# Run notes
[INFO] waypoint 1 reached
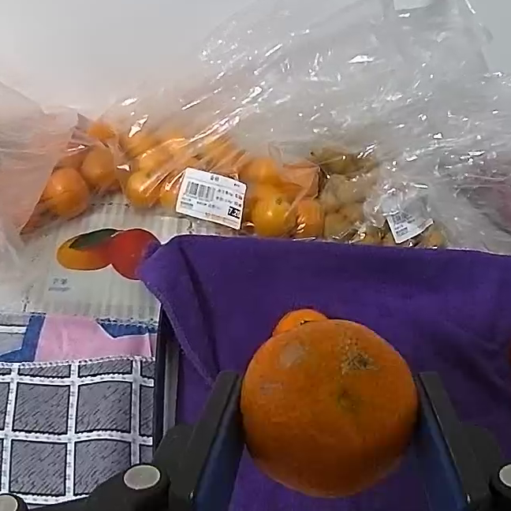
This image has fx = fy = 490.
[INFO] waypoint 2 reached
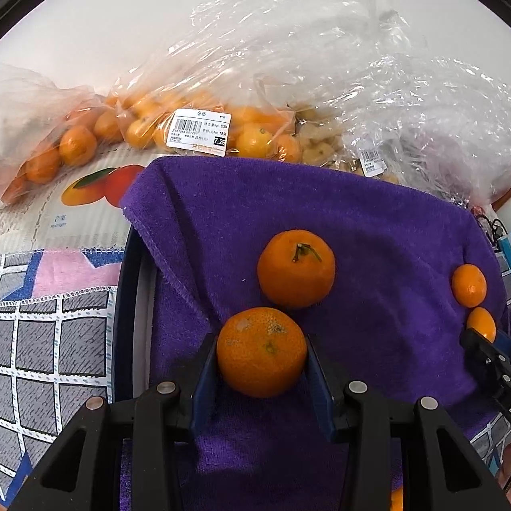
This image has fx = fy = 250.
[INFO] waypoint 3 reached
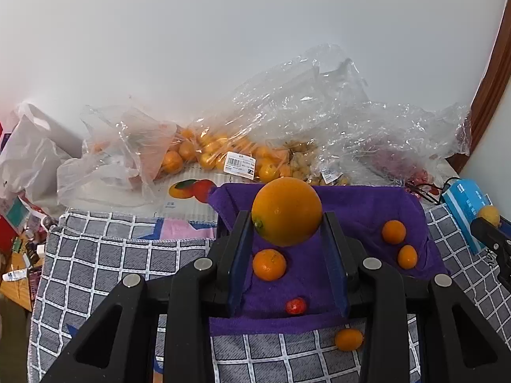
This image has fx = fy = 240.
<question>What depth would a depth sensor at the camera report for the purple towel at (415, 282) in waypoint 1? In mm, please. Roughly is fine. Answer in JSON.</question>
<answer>{"value_mm": 368}</answer>
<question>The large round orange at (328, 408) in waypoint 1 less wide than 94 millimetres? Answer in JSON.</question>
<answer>{"value": true}</answer>
